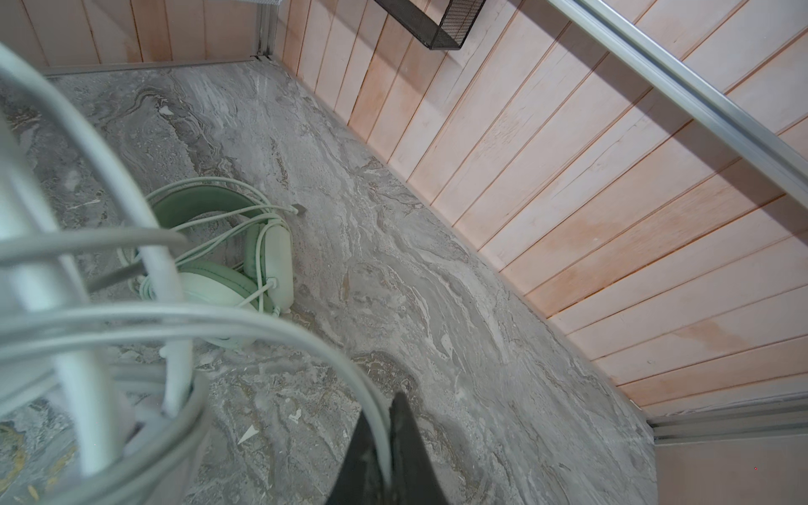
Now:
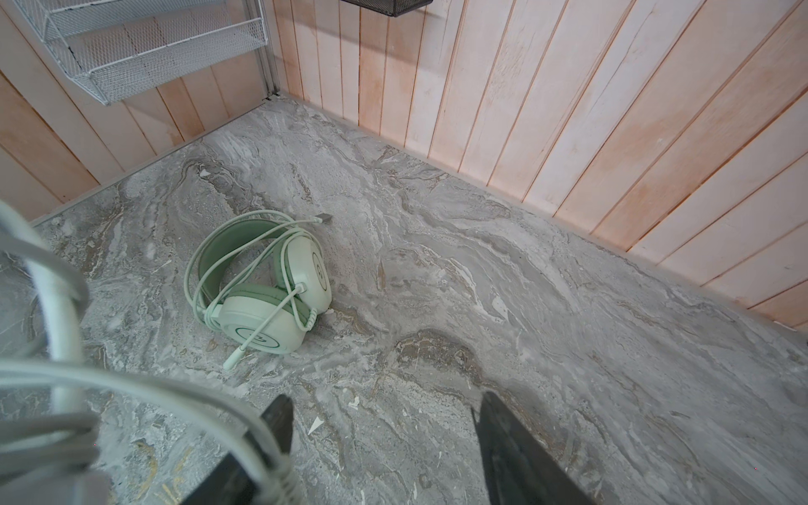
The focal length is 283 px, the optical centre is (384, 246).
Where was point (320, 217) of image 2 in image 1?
[296, 208]
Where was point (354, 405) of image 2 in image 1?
[294, 418]
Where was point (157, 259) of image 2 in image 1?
[79, 193]
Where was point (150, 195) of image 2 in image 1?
[86, 111]
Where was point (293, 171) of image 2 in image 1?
[272, 147]
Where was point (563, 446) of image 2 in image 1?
[478, 484]
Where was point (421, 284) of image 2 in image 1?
[382, 305]
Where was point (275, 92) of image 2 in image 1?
[267, 54]
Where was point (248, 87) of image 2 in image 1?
[238, 36]
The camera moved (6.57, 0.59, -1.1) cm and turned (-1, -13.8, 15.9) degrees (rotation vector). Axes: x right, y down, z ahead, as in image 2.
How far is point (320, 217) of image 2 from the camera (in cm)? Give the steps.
Same point in image 1: (296, 208)
Lens distortion: small
With the camera's turn undone = (296, 208) rotated by (1, 13.8, -15.9) degrees = (359, 220)
Disparity in x = 359 − 320 = 39 px
Pixels from centre = 359 − 384 = -25 px
Depth = (focal length × move right − pixels from centre × move ahead) ÷ disparity = (283 × 6.57 − (-25) × (-1.1)) ÷ 39 = (1859.31 − 27.5) ÷ 39 = 1831.81 ÷ 39 = 47.0 cm
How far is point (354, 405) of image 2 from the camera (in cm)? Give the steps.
Same point in image 1: (294, 418)
Lens distortion: small, but non-square pixels can throw off triangulation
Depth by eye ≈ 34.0 cm
